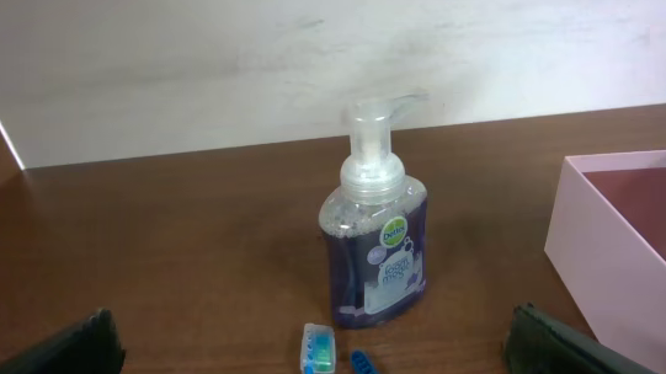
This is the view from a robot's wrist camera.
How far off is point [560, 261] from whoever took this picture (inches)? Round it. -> Around 13 in.
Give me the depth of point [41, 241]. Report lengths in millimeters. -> Around 453 mm.
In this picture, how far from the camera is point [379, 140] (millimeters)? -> Around 245 mm.
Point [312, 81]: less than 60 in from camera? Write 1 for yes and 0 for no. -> 1
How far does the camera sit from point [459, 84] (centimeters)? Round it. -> Around 59 cm.
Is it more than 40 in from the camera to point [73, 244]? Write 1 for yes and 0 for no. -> 0
